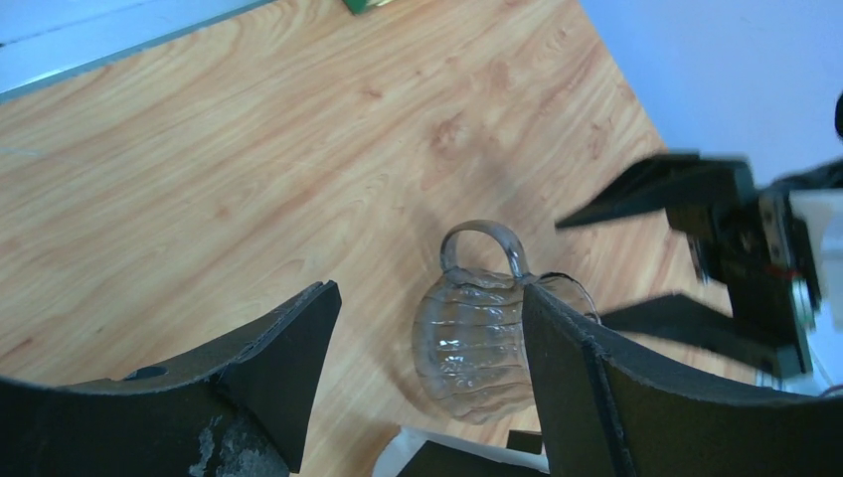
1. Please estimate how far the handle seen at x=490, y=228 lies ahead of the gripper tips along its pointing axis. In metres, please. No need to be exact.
Approx. 0.10 metres.
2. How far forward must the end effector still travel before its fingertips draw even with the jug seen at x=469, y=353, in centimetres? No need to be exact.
Approx. 4 centimetres.
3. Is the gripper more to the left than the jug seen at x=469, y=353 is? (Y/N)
Y.
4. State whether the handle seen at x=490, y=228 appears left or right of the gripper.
Right.
